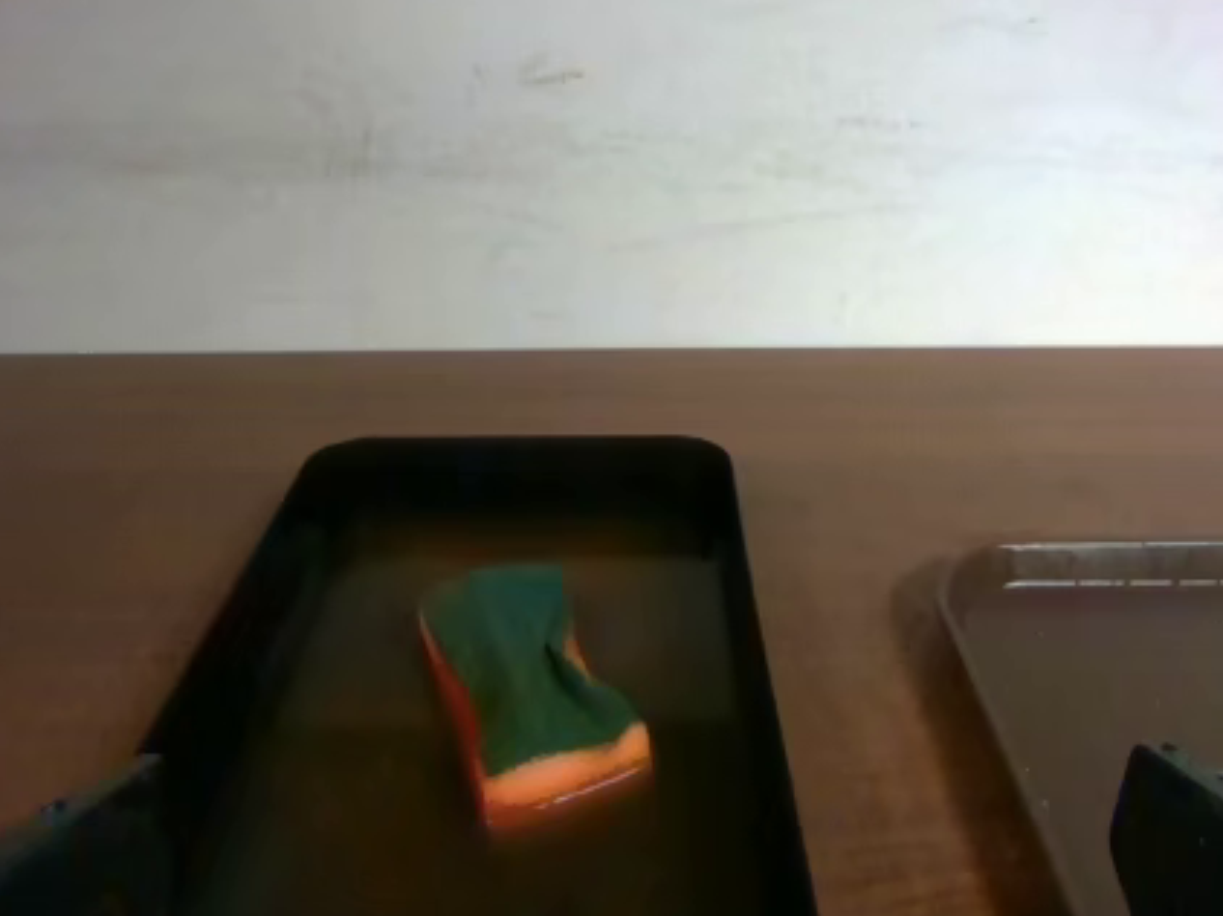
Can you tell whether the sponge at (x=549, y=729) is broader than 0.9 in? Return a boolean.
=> True
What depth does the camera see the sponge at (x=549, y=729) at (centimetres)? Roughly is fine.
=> 30 cm.
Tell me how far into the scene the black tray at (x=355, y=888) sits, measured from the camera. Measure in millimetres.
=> 276 mm.
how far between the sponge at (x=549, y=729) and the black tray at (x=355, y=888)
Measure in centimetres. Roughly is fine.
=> 7 cm.
